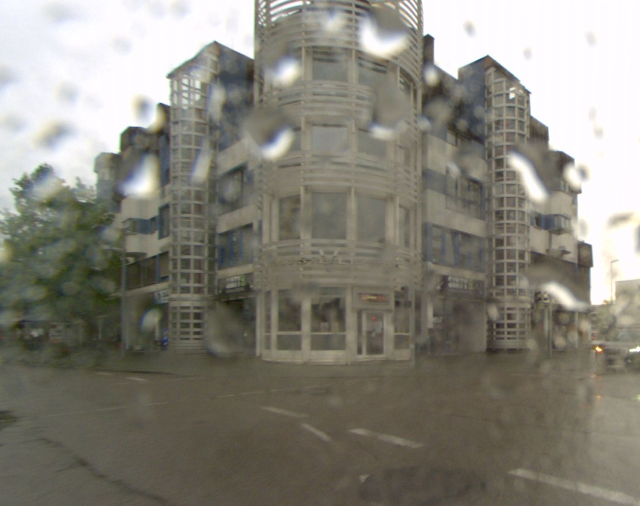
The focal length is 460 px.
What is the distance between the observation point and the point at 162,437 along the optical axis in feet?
25.8

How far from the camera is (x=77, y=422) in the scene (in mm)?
9827

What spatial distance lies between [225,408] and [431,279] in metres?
15.9

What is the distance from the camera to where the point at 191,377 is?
57.3 feet

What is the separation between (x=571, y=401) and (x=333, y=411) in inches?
192

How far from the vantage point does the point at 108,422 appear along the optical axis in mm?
9590

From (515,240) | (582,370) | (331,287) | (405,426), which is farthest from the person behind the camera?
(515,240)

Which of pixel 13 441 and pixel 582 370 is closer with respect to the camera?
pixel 13 441

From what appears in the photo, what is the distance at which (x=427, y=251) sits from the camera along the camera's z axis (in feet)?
80.0

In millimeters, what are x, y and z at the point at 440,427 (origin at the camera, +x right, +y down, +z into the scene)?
(1949, 2832, 7188)

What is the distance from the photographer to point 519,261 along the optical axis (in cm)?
2571

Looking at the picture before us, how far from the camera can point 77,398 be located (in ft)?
43.2

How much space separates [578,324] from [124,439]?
34.5 metres

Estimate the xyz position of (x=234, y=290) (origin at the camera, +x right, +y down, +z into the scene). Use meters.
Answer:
(-4.24, 2.16, 27.89)

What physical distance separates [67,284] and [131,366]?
29.5 feet

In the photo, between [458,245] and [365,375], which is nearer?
[365,375]

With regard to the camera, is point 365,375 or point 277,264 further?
point 277,264

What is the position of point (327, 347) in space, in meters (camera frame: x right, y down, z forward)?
(0.43, 3.91, 19.86)

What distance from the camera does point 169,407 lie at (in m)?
11.0

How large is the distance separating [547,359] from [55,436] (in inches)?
682

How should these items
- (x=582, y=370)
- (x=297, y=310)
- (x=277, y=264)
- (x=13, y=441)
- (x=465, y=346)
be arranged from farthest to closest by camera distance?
(x=465, y=346), (x=297, y=310), (x=277, y=264), (x=582, y=370), (x=13, y=441)

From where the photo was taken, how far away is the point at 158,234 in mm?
39261

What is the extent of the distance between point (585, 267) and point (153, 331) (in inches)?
1349
